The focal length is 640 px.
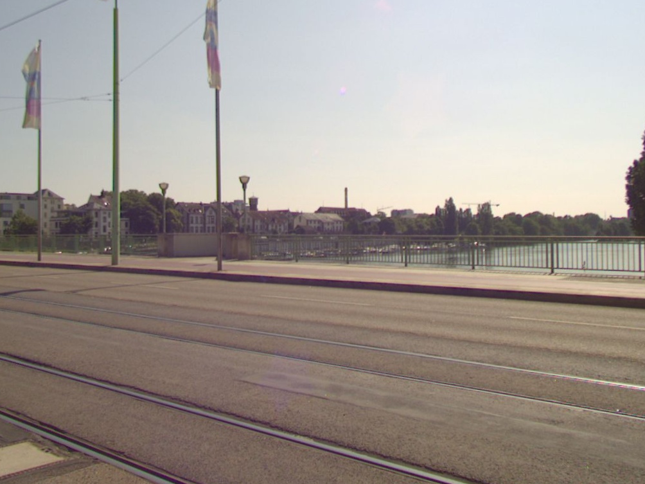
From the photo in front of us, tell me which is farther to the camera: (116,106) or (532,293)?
(116,106)

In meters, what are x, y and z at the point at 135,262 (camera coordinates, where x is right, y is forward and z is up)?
(-8.34, 28.19, -0.90)

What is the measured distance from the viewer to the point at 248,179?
26692 millimetres

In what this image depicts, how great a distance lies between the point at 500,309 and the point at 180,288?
8649 mm

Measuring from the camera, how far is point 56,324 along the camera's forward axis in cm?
937

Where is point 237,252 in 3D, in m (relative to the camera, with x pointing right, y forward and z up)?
(-3.64, 27.12, -0.45)

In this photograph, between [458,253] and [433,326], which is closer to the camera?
[433,326]

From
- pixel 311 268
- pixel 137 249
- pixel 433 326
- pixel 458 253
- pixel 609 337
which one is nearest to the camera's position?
pixel 609 337

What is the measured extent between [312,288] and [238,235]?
466 inches

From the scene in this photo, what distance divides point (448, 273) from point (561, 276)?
126 inches

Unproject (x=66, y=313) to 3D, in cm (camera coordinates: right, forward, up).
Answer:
(-441, 1081, -120)

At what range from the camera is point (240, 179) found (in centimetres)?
2671

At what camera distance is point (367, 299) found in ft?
47.3

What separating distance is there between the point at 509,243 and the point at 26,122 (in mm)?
21142

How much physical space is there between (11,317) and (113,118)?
1592 centimetres

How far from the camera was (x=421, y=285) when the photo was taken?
1634cm

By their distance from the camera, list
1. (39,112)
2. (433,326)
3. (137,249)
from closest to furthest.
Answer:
(433,326) → (39,112) → (137,249)

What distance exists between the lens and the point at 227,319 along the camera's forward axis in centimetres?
979

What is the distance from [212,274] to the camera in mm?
20867

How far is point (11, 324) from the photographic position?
9.25 metres

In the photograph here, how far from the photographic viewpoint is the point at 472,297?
15.1m

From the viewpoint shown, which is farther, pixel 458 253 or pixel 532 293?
pixel 458 253

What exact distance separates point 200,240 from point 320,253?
771 cm
